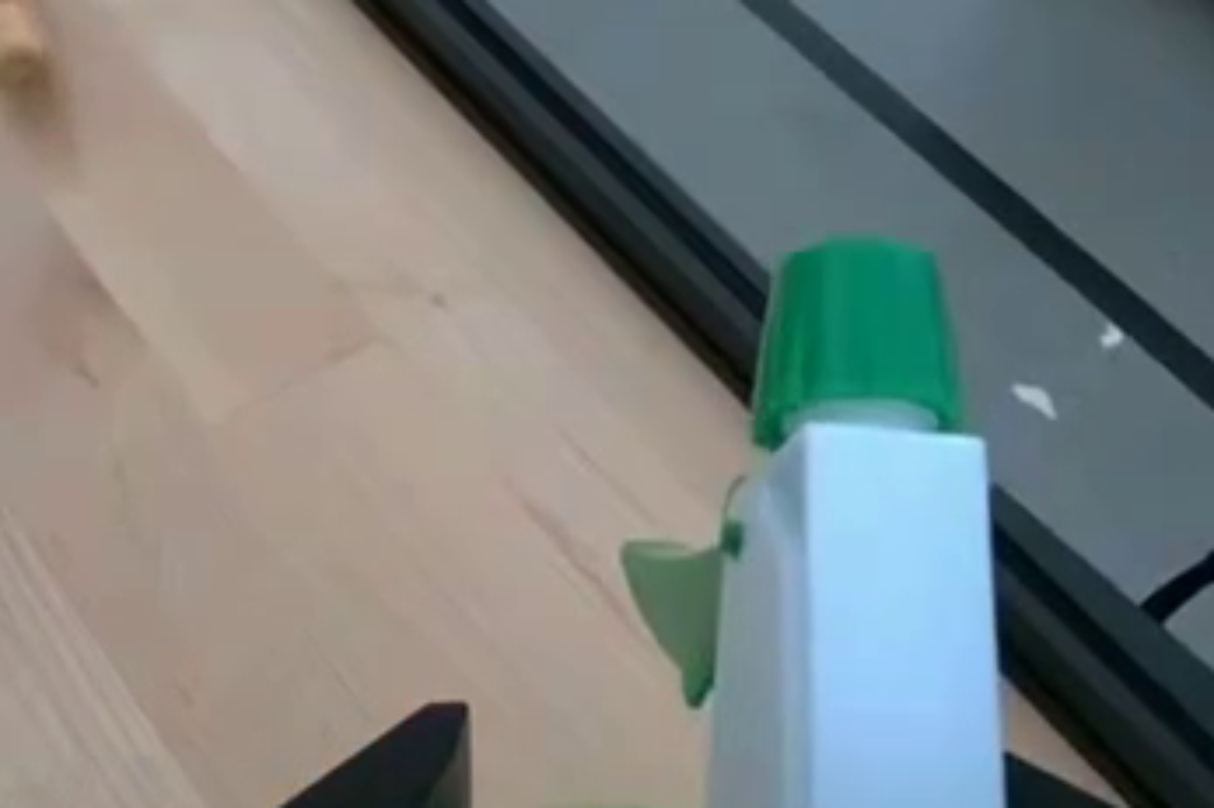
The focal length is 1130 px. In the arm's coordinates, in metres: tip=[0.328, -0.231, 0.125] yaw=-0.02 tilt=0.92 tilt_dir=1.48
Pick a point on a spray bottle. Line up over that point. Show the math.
Spray bottle: at (848, 687)
Going straight down, the gripper lands at: (662, 741)
Gap right in the image ≈ 0.007 m
Gap up in the image ≈ -0.009 m, ignoring height (the point only appears above the landing spot because of the viewpoint)
Image right, in the arm's axes = (cos(yaw), sin(yaw)) = (cos(-0.02), sin(-0.02)) = (1.000, -0.020)
Image up, in the arm's axes = (-sin(yaw), cos(yaw)) = (0.020, 1.000)
Move = gap right · image right + gap up · image up = 0.007 · (1.000, -0.020) + (-0.009) · (0.020, 1.000) = (0.007, -0.009) m
New position = tip + move = (0.328, -0.231) + (0.007, -0.009) = (0.335, -0.240) m
Distance to move = √(0.007² + (-0.009)²) = 0.011 m
Already lined up (within 0.02 m)? 0.011 < 0.02, so yes
